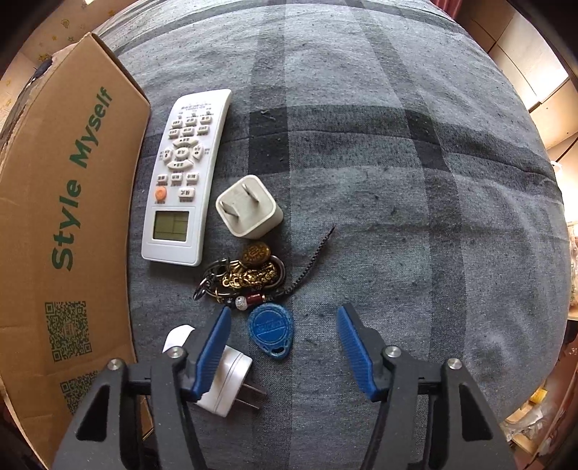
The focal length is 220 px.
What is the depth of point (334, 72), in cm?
13.8
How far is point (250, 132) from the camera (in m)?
0.138
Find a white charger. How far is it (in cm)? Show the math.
Pixel: (247, 208)
Endpoints: (226, 225), (270, 193)
Span in pixels = sqrt((270 - 226)^2 + (225 - 193)^2) = 54 px
True span ≈ 2.8 cm
Distance = focal length * true span / span in pixels = 220 * 2.8 / 54 = 11.4 cm
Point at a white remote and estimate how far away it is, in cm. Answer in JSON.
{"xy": [177, 203], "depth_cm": 12.6}
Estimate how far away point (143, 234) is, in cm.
12.8
